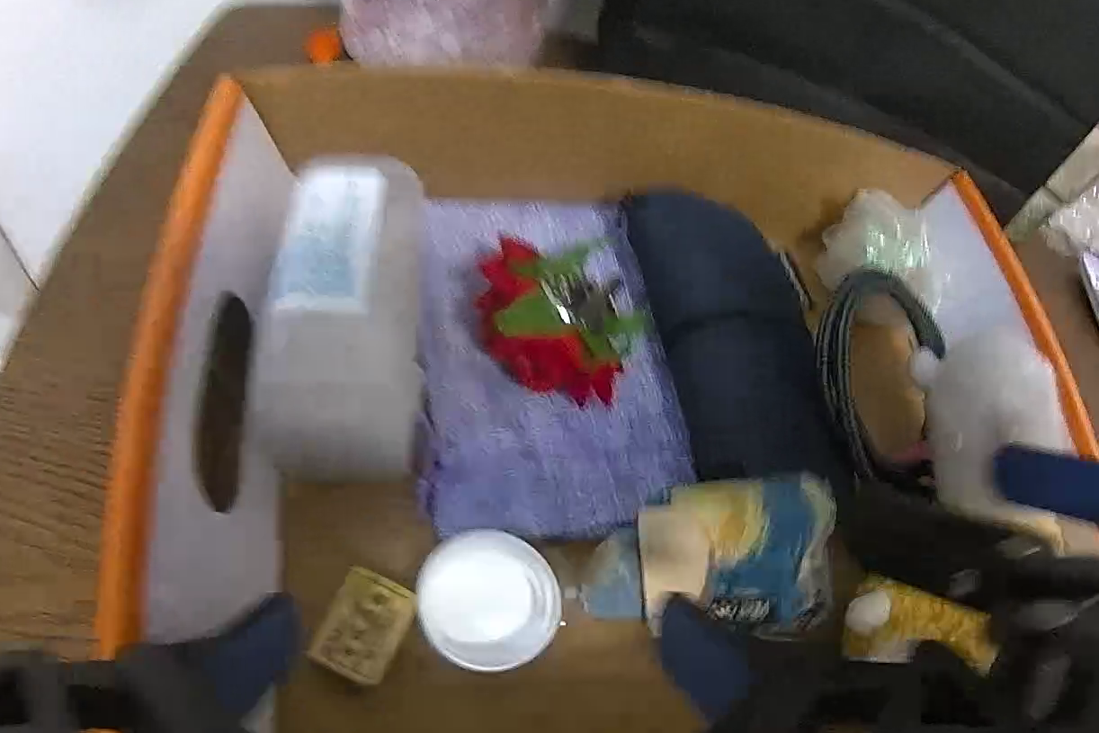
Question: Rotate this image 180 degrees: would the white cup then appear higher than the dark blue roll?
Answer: Yes.

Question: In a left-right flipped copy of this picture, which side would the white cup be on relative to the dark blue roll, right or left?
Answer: Right.

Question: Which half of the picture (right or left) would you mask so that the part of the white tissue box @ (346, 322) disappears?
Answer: Left.

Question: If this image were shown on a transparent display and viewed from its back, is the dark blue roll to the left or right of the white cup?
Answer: Left.

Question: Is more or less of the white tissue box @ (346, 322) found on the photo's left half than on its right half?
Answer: More.

